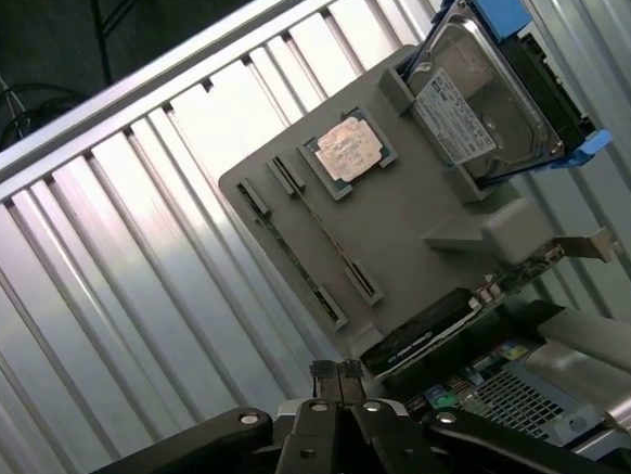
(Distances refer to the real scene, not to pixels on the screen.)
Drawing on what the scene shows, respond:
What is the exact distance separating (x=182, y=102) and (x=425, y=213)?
23.1 cm

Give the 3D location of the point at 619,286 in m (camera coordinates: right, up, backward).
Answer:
(0.275, -0.045, -0.381)

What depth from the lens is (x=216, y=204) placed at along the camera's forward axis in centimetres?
37.3

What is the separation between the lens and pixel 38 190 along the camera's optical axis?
0.371 meters

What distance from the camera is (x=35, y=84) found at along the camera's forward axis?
1.271 m

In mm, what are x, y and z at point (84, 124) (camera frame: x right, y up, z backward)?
(-201, 98, -370)

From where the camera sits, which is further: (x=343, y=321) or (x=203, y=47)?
(x=203, y=47)

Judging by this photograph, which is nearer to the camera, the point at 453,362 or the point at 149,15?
the point at 453,362

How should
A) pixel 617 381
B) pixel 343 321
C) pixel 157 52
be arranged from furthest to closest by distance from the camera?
pixel 157 52 → pixel 343 321 → pixel 617 381

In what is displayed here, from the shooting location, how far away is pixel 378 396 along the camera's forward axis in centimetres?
36.1

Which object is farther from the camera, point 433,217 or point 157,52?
point 157,52

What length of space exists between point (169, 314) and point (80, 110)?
19.3cm

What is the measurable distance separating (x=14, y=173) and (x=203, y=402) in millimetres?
262

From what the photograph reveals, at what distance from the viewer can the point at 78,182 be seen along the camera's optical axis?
1.219 feet

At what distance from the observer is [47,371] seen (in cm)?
37.0

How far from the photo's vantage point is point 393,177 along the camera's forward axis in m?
0.363

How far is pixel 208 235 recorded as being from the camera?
37.2cm

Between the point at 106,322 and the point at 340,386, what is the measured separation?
0.306 metres

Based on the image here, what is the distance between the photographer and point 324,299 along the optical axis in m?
0.345

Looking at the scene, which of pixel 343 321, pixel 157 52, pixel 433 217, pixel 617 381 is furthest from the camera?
pixel 157 52

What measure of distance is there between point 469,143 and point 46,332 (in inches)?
15.06

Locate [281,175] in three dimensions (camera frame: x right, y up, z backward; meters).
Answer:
(-0.027, 0.049, -0.339)

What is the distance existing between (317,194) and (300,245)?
0.045m
